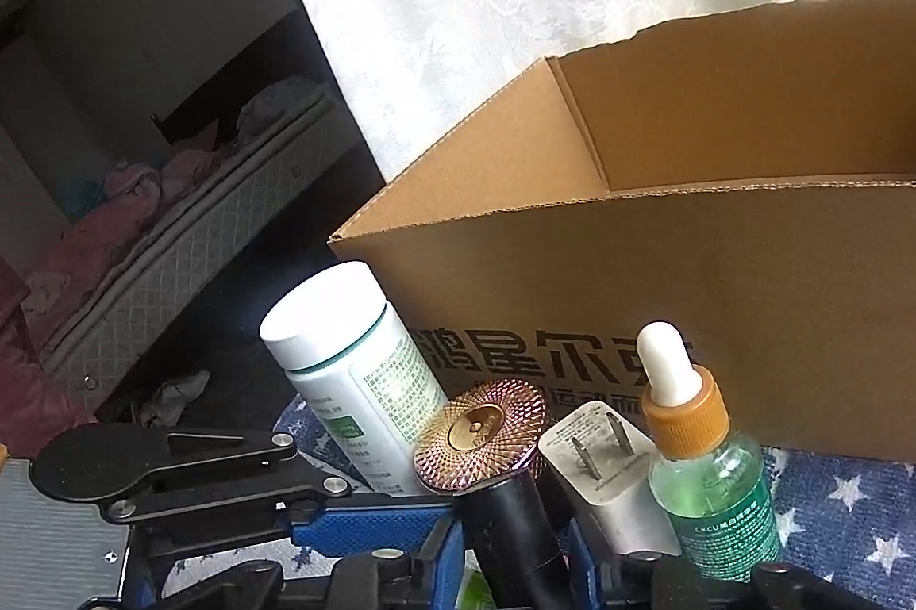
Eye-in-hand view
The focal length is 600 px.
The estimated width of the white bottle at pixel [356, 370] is 4.8 centimeters.
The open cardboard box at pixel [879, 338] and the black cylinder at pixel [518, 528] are 10.9 centimeters apart.
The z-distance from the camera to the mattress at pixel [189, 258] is 163.3 centimeters.
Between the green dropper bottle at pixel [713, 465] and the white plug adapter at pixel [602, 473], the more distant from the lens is the white plug adapter.
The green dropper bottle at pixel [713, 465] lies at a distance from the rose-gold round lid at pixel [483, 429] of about 9.7 centimeters.
